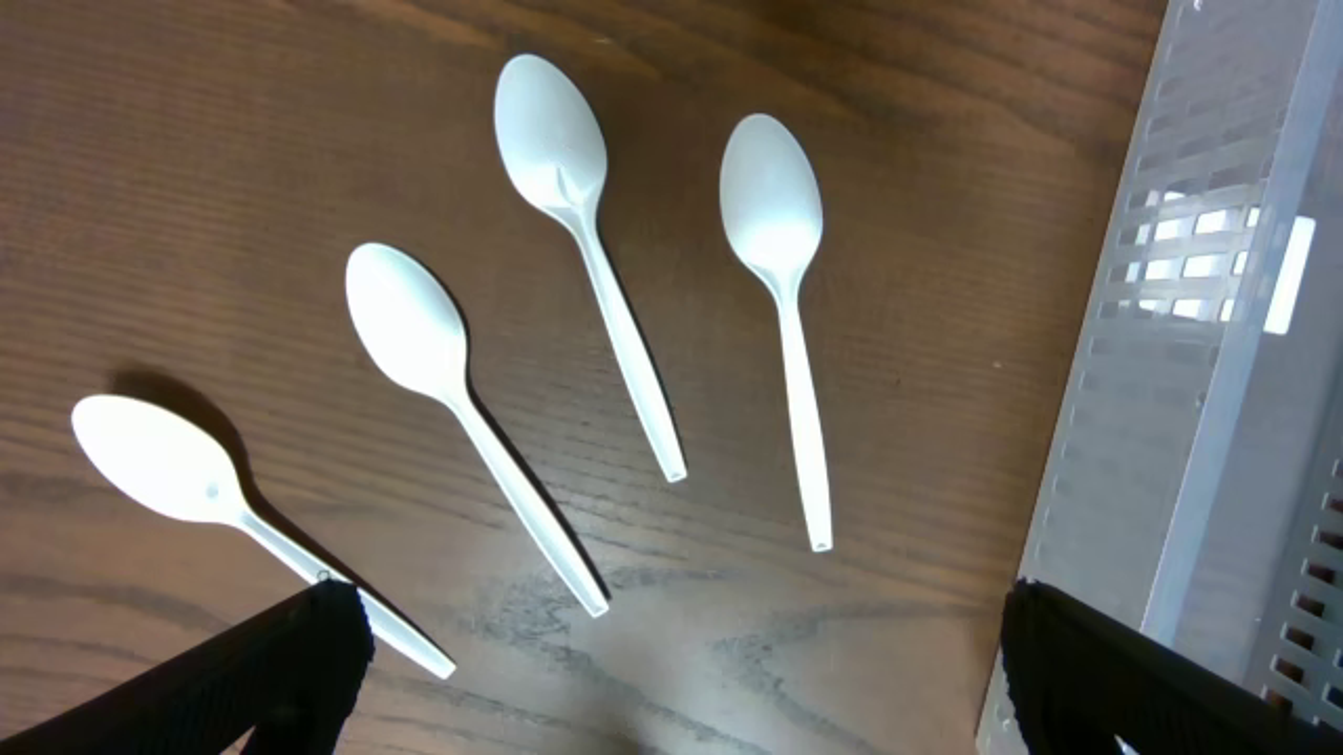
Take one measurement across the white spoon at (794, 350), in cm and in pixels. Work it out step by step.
Physical size ≈ 16.9 cm
Opposite edges: (755, 115), (827, 547)
Size in the image = √((827 − 755)² + (547 − 115)²) = 438 px
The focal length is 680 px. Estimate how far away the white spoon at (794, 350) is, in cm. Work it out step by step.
Distance = focal length × physical size / size in the image = 680 × 16.9 / 438 = 26.2 cm
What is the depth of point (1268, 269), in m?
0.183
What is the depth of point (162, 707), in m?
0.061
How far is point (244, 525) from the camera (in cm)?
26.4
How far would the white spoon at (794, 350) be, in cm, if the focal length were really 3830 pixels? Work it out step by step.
Distance = focal length × physical size / size in the image = 3830 × 16.9 / 438 = 147.8 cm
